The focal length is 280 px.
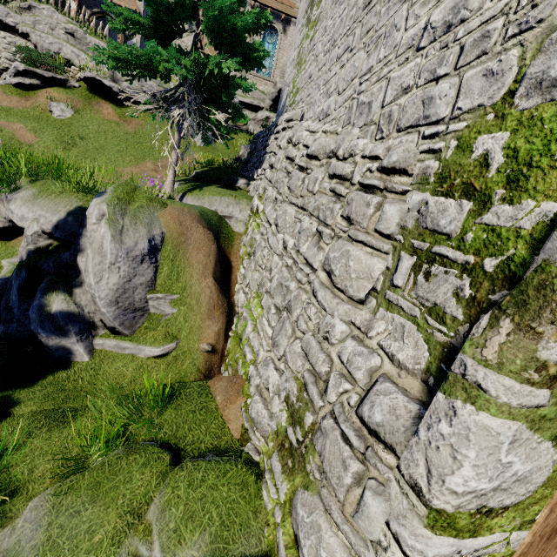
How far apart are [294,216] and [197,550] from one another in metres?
4.87

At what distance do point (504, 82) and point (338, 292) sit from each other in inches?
91.7

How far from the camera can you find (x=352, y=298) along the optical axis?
3.21 meters

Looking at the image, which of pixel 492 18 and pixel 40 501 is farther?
pixel 40 501

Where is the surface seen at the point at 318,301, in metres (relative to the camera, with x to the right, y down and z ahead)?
(0.52, 0.30, 3.57)

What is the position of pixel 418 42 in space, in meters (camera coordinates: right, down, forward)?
(1.61, -2.72, 3.20)

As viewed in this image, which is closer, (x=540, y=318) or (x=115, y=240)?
(x=540, y=318)

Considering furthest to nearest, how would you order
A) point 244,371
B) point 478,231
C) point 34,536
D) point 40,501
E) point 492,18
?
point 244,371, point 40,501, point 34,536, point 492,18, point 478,231

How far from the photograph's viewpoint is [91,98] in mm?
16312

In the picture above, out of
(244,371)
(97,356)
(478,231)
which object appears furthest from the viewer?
(97,356)

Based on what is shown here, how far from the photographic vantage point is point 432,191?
2562mm

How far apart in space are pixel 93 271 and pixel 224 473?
3.99 metres

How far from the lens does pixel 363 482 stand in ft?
7.56

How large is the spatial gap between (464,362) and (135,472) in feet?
12.6

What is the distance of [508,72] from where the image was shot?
6.66ft

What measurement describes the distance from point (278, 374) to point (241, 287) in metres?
3.25

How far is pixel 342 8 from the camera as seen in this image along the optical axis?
6.29m

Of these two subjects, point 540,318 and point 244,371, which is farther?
point 244,371

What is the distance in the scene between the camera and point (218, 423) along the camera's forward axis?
440 centimetres

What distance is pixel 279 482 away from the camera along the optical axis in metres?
3.25

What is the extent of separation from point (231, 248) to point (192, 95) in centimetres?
525

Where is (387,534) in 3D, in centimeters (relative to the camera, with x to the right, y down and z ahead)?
(80, 187, 204)

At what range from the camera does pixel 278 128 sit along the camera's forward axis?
30.6 feet
